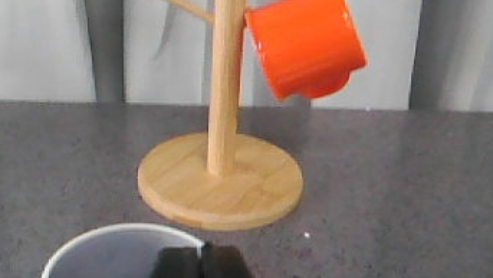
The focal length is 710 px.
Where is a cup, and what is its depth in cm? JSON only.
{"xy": [305, 35], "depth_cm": 47.5}
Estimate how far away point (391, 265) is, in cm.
48.1
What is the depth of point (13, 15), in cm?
65.8
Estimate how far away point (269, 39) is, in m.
0.48
